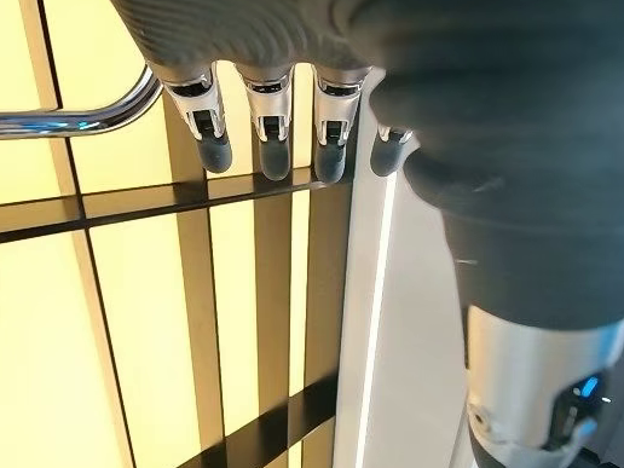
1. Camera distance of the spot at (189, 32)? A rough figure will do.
8 centimetres
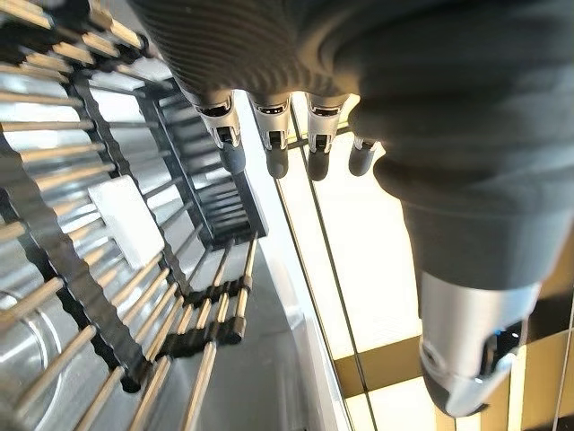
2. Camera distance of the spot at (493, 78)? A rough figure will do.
4 centimetres
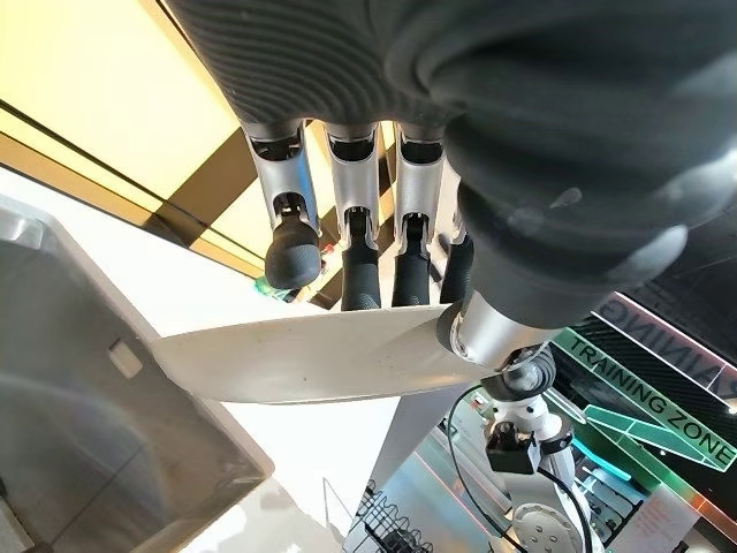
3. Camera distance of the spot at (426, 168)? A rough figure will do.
13 centimetres
